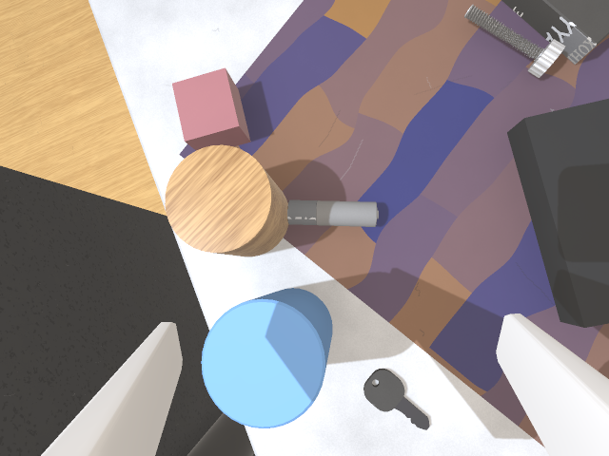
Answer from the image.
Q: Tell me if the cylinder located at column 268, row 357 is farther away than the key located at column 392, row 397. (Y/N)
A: N
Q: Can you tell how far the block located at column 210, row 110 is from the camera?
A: 22.0 cm
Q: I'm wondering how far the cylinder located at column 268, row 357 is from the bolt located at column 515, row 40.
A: 21.7 cm
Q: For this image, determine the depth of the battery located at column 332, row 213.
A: 22.1 cm
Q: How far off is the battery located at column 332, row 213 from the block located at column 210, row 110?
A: 8.9 cm
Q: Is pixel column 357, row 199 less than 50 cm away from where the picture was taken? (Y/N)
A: Y
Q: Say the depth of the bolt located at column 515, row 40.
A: 22.4 cm
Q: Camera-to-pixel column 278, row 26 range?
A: 25.2 cm
